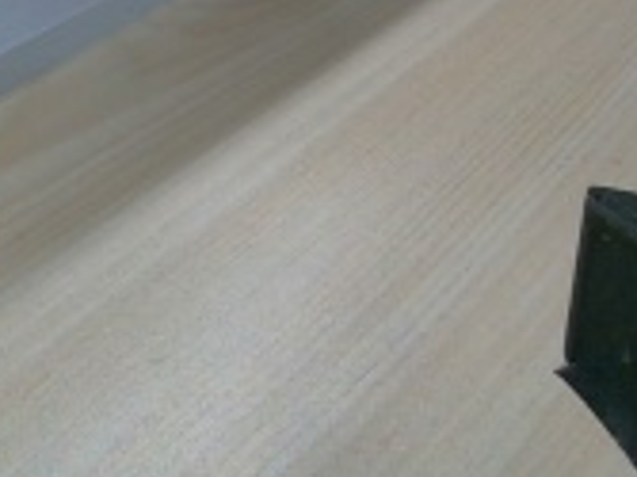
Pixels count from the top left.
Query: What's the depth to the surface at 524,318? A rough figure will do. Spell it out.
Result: One hundred eighty-four millimetres.
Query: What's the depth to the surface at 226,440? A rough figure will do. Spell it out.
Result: One hundred fifty-six millimetres.
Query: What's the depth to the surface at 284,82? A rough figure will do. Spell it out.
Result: Two hundred twenty-seven millimetres.
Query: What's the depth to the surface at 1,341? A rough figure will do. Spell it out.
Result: One hundred sixty-two millimetres.
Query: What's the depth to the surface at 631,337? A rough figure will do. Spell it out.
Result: Ninety-four millimetres.
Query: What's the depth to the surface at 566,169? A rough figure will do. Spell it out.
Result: Two hundred sixteen millimetres.
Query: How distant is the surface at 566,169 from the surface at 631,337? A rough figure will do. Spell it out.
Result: One hundred twenty-eight millimetres.
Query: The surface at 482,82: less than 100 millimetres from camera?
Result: No.
